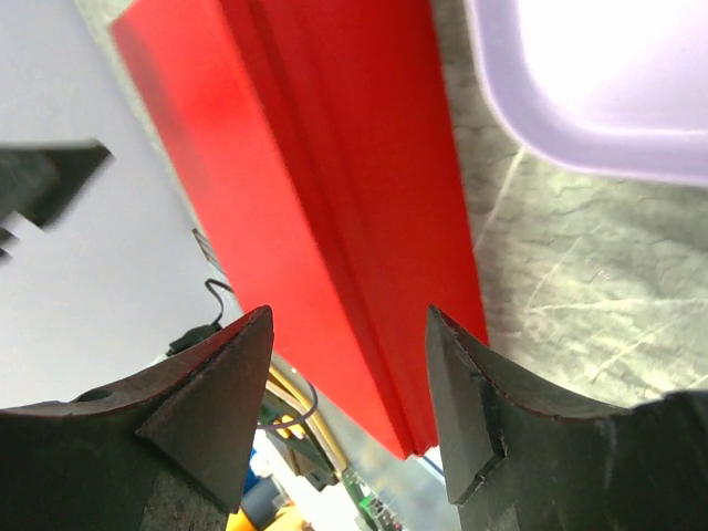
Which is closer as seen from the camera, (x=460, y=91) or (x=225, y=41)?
(x=225, y=41)

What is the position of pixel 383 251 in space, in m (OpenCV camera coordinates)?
(0.008, -0.005, 0.172)

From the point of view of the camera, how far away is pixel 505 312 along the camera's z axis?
21.9 cm

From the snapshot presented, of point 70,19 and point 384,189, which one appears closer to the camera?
point 384,189

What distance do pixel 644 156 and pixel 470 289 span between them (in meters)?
0.110

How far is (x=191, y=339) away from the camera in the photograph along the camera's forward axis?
57.4 centimetres

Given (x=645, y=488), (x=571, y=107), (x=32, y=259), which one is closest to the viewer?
(x=645, y=488)

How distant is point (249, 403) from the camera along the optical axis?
0.395 ft

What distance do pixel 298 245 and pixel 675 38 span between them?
12.8 cm

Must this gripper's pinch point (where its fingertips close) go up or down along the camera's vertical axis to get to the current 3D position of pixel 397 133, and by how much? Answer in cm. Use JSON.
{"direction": "up", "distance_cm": 6.6}

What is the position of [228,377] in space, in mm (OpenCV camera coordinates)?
(-32, 27, 102)

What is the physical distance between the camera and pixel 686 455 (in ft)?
0.109

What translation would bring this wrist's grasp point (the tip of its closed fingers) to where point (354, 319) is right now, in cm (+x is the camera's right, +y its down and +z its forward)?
(0.2, 0.4, 2.6)

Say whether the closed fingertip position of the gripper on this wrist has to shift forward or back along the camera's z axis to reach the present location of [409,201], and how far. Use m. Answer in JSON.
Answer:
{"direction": "forward", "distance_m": 0.024}

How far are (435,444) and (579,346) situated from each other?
9.3cm

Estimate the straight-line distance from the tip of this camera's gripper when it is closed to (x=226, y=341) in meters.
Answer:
0.049

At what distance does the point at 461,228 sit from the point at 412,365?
6.7 centimetres

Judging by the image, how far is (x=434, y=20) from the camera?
0.157 meters

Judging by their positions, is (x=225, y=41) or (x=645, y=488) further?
(x=225, y=41)

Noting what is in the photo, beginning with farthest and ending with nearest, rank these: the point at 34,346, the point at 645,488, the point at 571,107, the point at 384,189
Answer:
the point at 34,346 → the point at 384,189 → the point at 571,107 → the point at 645,488

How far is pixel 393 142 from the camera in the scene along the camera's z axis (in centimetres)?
16.0

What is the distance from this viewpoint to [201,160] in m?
0.215

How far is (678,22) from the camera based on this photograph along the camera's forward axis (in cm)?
10.2

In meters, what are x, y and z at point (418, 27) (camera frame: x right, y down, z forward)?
(0.020, -0.084, 0.154)

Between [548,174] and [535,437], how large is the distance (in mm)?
124

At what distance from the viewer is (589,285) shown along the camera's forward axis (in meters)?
0.169

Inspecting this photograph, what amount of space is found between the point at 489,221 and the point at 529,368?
0.090 metres
